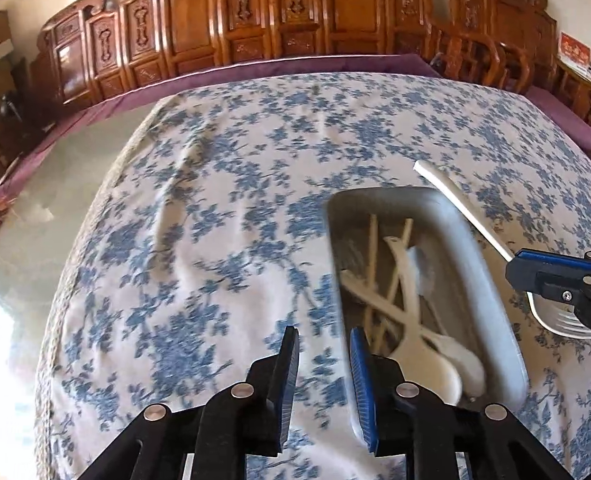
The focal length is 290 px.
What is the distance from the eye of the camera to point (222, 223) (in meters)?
0.314

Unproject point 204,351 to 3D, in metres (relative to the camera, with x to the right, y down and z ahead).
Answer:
(-0.079, 0.092, 0.224)

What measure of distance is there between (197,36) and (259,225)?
47.28 inches

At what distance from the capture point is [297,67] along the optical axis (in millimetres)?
962

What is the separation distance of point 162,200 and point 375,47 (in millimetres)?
1175

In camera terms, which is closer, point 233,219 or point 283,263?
point 283,263

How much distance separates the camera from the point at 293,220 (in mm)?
307

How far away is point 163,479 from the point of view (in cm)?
4.7

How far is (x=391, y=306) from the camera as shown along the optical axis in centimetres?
20.8

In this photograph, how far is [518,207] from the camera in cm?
29.9

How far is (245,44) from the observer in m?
1.047

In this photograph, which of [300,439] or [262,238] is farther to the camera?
[262,238]

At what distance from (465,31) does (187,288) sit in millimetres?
1143

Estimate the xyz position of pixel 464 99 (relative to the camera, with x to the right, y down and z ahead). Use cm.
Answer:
(36.1, -32.1, 51.1)

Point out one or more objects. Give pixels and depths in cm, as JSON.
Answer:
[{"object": "pale wooden chopsticks", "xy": [374, 249], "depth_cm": 25.3}, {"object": "blue-and-white floral tablecloth", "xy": [194, 244], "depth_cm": 29.9}, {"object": "cream-coloured plastic spoon", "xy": [426, 367], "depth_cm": 17.1}]

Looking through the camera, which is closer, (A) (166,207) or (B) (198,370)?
(B) (198,370)

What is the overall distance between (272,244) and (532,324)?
0.897 ft

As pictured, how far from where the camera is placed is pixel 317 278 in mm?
259
